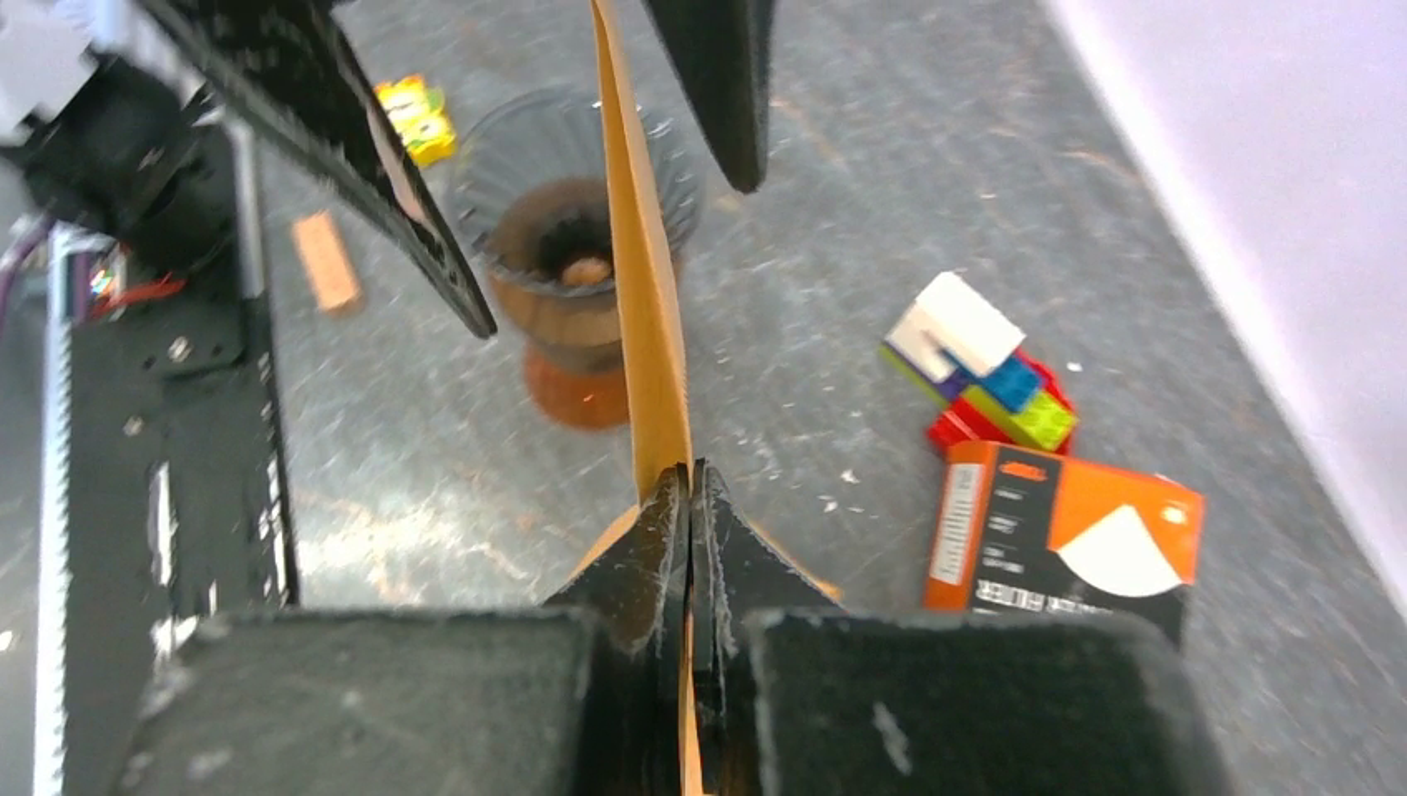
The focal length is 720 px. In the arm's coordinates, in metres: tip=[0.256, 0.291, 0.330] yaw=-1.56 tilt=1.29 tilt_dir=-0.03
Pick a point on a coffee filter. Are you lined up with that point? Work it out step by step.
Coffee filter: at (646, 330)
Going straight down, the gripper lands at: (634, 627)
Error right in the picture ≈ -0.011 m
Error up in the picture ≈ 0.021 m
Picture right, in the arm's axes = (cos(yaw), sin(yaw)) = (cos(-1.56), sin(-1.56)) = (0.011, -1.000)
Picture up, in the arm's axes = (-sin(yaw), cos(yaw)) = (1.000, 0.011)
Move = error right × picture right + error up × picture up = -0.011 × (0.011, -1.000) + 0.021 × (1.000, 0.011) = (0.021, 0.011) m
Goal = tip + move = (0.256, 0.291) + (0.021, 0.011) = (0.277, 0.302) m
Distance to move = √(0.021² + 0.011²) = 0.024 m
Lined up (within 0.02 m)? 0.024 ≥ 0.02, so no
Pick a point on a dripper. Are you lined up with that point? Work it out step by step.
Dripper: at (531, 232)
Going straight down, the gripper lands at: (634, 627)
Error right in the picture ≈ -0.062 m
Error up in the picture ≈ 0.176 m
Picture right, in the arm's axes = (cos(yaw), sin(yaw)) = (cos(-1.56), sin(-1.56)) = (0.011, -1.000)
Picture up, in the arm's axes = (-sin(yaw), cos(yaw)) = (1.000, 0.011)
Move = error right × picture right + error up × picture up = -0.062 × (0.011, -1.000) + 0.176 × (1.000, 0.011) = (0.175, 0.064) m
Goal = tip + move = (0.256, 0.291) + (0.175, 0.064) = (0.431, 0.355) m
Distance to move = √(0.175² + 0.064²) = 0.186 m
Lined up (within 0.02 m)? 0.186 ≥ 0.02, so no
